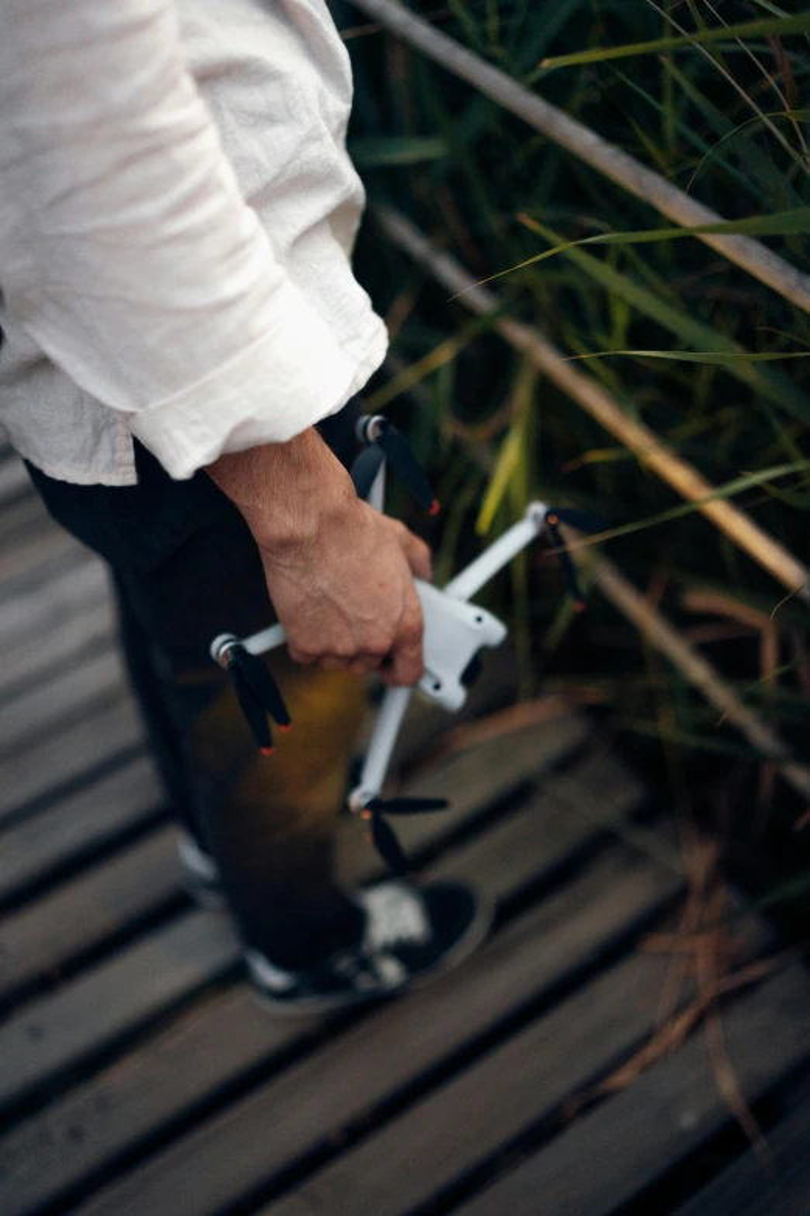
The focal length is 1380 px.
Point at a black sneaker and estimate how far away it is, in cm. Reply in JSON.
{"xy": [382, 949], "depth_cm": 156.1}
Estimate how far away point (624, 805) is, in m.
1.719
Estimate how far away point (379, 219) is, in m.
1.749
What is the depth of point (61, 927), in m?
1.656
